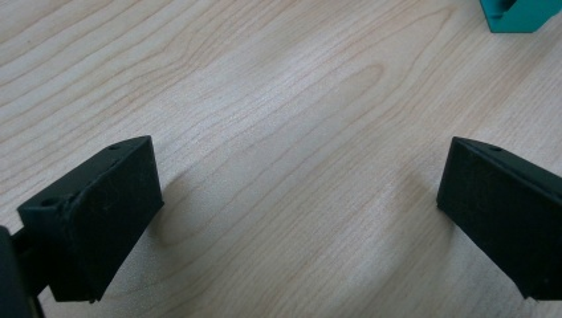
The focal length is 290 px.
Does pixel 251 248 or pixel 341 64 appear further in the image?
pixel 341 64

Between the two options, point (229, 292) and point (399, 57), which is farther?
point (399, 57)

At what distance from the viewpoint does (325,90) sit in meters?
0.111

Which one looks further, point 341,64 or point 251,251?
point 341,64

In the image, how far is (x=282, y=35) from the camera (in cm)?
12.1

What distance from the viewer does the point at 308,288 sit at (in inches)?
3.36

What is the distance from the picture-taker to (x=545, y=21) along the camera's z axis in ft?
0.385

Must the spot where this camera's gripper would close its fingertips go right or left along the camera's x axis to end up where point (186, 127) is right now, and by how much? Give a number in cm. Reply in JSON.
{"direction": "left", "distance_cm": 3.9}

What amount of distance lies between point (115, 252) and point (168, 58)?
3.25 inches

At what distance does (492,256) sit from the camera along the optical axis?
0.068 m

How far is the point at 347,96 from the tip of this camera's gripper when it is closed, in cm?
2.9

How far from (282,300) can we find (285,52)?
9.2 centimetres

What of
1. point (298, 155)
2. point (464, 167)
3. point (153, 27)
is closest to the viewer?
point (464, 167)

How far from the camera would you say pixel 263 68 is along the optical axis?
0.376ft

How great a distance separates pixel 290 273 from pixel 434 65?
98mm

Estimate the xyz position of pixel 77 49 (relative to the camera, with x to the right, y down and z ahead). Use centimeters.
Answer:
(-8.4, -4.5, 11.7)

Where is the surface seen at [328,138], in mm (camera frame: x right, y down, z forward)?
(17, -7, 103)

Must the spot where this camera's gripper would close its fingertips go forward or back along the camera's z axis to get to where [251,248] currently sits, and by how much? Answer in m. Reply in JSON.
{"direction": "back", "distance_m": 0.018}

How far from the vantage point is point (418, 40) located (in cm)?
12.1

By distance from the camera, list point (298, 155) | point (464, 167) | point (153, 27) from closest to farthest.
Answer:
1. point (464, 167)
2. point (298, 155)
3. point (153, 27)

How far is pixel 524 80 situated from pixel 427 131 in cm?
5.0

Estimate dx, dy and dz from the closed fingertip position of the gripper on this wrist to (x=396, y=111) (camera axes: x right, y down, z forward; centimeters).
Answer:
(3.9, -1.3, 0.0)

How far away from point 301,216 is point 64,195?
0.208 feet

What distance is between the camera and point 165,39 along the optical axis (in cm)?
12.0

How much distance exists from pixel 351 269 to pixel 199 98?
80 millimetres

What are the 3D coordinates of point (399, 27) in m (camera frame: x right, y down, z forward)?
(0.051, -0.057, 0.124)

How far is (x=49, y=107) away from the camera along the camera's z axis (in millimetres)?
107
